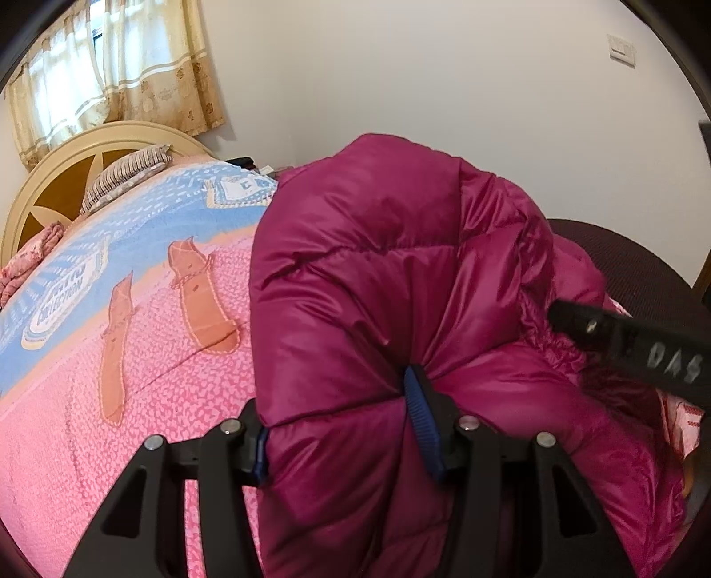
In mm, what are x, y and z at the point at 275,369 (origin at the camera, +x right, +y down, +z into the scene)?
(-25, 22, 89)

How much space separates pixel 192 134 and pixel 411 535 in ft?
6.513

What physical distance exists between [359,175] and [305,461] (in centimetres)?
11.3

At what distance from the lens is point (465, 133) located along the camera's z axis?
81.7 cm

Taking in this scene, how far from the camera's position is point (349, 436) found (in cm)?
7.8

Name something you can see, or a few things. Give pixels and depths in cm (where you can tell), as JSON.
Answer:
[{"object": "magenta puffer jacket", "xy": [378, 276], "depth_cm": 10.4}, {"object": "pink-and-blue bedspread", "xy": [111, 356]}]

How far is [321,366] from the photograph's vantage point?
8.7 cm

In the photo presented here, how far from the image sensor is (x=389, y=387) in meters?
0.095

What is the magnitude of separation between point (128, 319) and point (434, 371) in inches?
12.56

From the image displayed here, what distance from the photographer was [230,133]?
1496 millimetres

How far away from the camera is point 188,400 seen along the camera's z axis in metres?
0.160

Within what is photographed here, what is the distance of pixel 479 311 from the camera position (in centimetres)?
10.6

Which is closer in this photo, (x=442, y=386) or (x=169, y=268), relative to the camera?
(x=442, y=386)

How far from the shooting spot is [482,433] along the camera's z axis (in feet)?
0.217

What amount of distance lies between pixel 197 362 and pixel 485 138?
1071 mm

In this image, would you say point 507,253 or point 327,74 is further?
point 327,74

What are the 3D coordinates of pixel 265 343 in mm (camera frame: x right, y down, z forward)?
(-30, 14, 97)

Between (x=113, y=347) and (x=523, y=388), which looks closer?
(x=523, y=388)
